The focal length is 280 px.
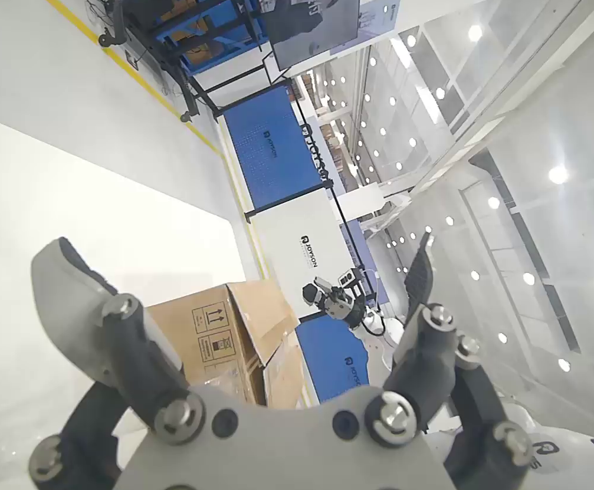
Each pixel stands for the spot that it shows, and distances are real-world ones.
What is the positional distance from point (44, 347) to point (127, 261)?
7.38 inches

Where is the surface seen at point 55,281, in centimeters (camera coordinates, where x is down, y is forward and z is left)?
(1.1, 7.5, 6.8)

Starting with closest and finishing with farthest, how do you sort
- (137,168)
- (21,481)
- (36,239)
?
(21,481), (36,239), (137,168)

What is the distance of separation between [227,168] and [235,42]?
137.9 cm

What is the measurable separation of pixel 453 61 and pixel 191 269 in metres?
5.407

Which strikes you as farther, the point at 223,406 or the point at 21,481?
the point at 21,481

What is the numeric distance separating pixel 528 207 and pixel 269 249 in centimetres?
450.7

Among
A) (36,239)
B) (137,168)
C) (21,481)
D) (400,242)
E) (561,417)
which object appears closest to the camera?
(21,481)

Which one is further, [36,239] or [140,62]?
[140,62]

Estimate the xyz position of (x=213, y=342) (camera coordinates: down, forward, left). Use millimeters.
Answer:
(120, 352, 103)

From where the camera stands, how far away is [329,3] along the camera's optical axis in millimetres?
1757

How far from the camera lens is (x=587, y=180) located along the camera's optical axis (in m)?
3.711

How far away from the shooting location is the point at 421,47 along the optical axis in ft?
15.317

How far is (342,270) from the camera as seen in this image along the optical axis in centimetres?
319.8

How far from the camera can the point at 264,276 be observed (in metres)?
3.330

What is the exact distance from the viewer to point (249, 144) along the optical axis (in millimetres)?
3470

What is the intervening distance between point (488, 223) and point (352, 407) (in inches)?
262.98

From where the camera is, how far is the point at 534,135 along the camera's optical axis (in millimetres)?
4178

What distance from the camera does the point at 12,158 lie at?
28.9 centimetres

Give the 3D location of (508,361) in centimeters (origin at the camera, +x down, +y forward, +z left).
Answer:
(249.5, 610.3, -452.2)

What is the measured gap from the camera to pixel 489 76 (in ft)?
12.761

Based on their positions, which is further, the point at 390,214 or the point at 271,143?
the point at 390,214

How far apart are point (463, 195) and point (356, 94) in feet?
10.767
